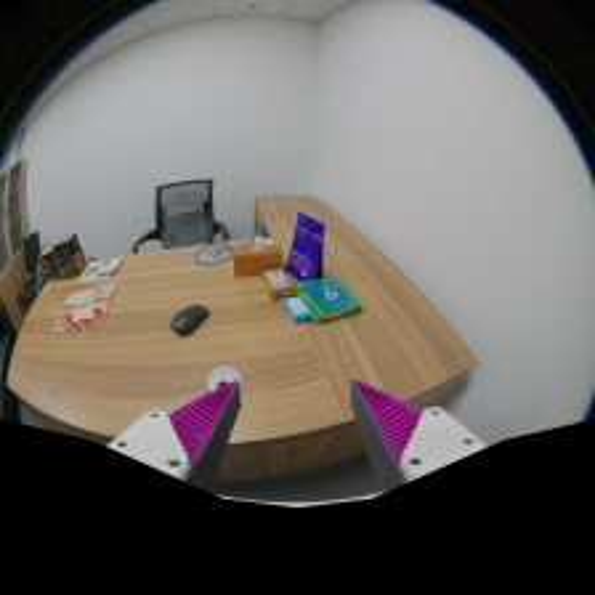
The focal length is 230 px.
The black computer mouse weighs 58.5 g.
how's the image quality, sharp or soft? It's soft and low-res, so small print on the items is hard to read.
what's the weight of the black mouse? The black mouse weighs 58.5 g.
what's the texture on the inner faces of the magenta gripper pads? parallel ridges
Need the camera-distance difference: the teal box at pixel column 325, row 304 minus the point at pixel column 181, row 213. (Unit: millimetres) -652
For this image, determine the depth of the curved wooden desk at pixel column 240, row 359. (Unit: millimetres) 473
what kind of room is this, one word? Office
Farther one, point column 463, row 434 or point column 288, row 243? point column 288, row 243
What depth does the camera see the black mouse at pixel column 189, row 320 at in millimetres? 508
